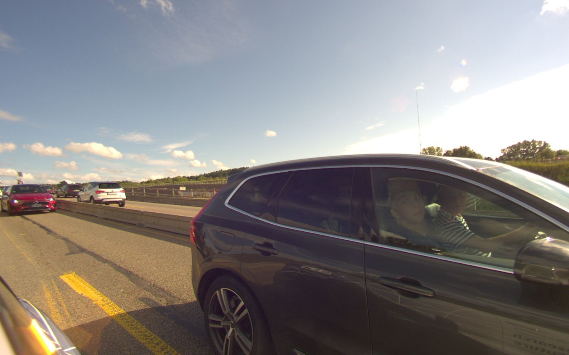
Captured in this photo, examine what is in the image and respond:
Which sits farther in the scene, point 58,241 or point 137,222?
point 137,222

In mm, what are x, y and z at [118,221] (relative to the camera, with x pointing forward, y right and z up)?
(11006, -6031, -1632)

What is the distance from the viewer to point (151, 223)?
930cm

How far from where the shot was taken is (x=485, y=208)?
2.42m

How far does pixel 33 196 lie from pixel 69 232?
29.3ft

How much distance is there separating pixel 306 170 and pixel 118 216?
439 inches

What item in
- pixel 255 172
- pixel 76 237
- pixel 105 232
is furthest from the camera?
pixel 105 232

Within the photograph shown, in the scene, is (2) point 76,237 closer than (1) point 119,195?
Yes

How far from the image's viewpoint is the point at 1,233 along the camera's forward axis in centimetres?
897

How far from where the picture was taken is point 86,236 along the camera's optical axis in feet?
26.3

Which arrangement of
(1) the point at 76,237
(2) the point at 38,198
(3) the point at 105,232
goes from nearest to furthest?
(1) the point at 76,237 < (3) the point at 105,232 < (2) the point at 38,198

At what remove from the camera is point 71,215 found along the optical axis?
13707 mm

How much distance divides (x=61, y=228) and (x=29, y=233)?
82cm

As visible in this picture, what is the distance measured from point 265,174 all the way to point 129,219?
975 centimetres

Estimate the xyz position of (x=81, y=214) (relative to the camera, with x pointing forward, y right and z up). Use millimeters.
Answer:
(13957, -9362, -1760)

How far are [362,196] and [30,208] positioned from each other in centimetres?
1791

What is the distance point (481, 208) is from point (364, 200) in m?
0.95

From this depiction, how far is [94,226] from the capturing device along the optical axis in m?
9.97

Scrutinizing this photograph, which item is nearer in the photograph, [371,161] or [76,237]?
[371,161]

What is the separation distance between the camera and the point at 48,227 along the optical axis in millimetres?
9851

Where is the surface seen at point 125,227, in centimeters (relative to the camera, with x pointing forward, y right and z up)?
(956, -500, -160)

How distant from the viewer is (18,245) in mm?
7136

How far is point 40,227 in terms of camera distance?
10.1 metres
